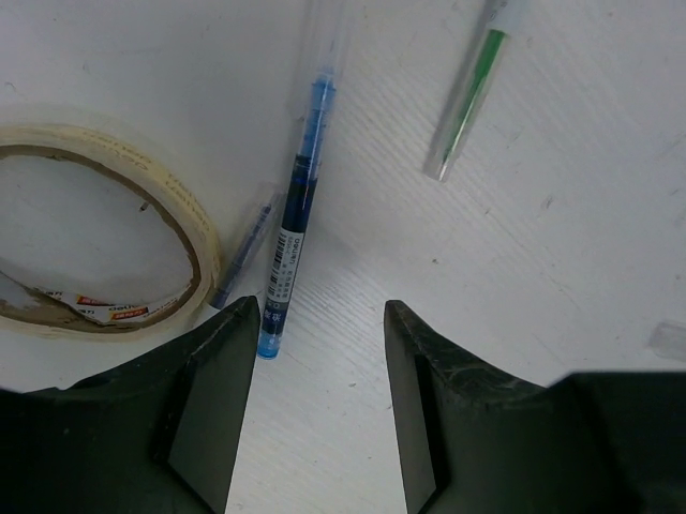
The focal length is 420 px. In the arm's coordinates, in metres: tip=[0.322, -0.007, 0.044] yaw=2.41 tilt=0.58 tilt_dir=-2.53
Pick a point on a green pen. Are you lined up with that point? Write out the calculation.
Green pen: pixel (465, 101)
Spot straight below the gripper: (313, 281)
Error right in the image ≈ 0.057 m
Error up in the image ≈ 0.070 m
Image right, in the arm's axes = (cos(yaw), sin(yaw)) = (cos(2.41), sin(2.41)) = (-0.744, 0.668)
Image up, in the arm's axes = (-sin(yaw), cos(yaw)) = (-0.668, -0.744)
Move = error right × image right + error up × image up = 0.057 × (-0.744, 0.668) + 0.070 × (-0.668, -0.744) = (-0.089, -0.014) m
Target = tip + move = (0.322, -0.007) + (-0.089, -0.014) = (0.233, -0.021) m
Distance to move = √((-0.089)² + (-0.014)²) = 0.090 m
Lined up (within 0.02 m)? 0.090 ≥ 0.02, so no
